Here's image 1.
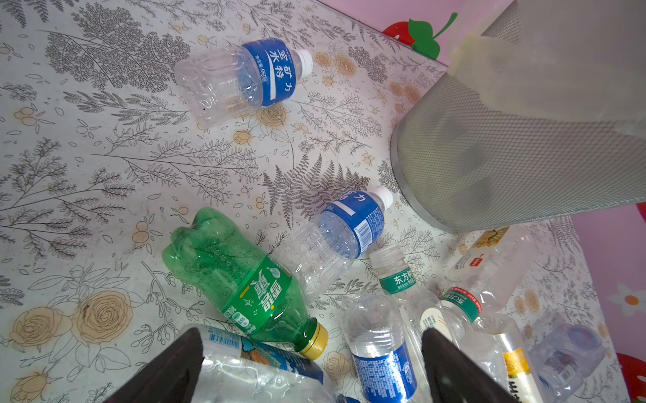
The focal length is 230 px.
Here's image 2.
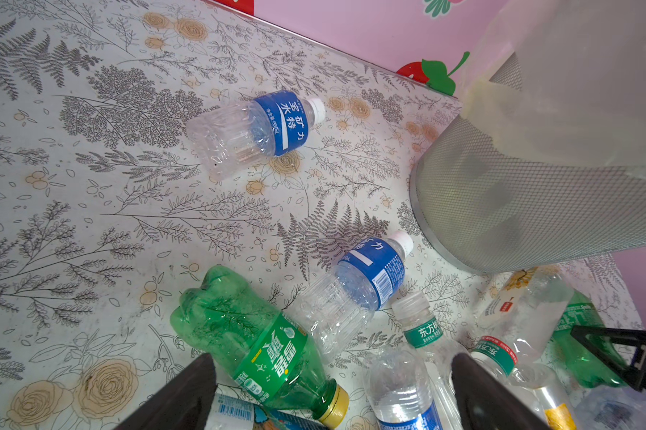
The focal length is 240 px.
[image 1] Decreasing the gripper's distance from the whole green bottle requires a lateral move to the left.
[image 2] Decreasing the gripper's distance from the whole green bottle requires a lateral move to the left.
